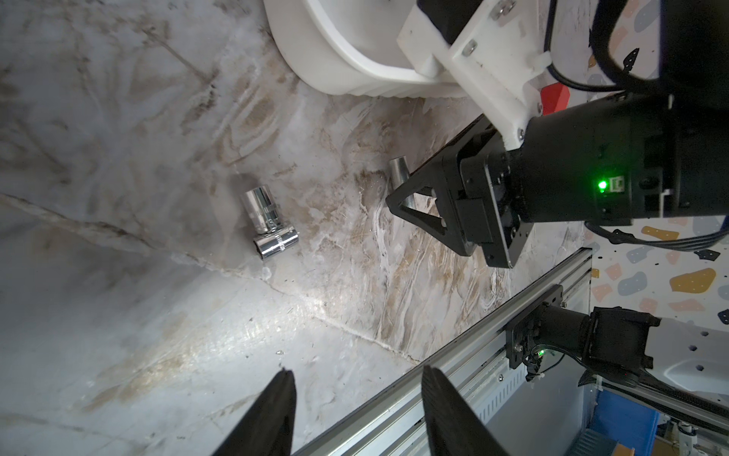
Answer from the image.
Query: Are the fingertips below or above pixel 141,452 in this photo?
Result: In the photo, the fingertips are above pixel 141,452.
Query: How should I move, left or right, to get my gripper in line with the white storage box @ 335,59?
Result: In the photo, the white storage box @ 335,59 is found to the left of the gripper.
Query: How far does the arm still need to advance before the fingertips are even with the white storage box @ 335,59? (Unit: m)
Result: Looking down the gripper's axis, the fingertips are behind the white storage box @ 335,59 by 0.092 metres.
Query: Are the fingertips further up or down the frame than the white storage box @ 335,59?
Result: In the frame, the fingertips appear further down.
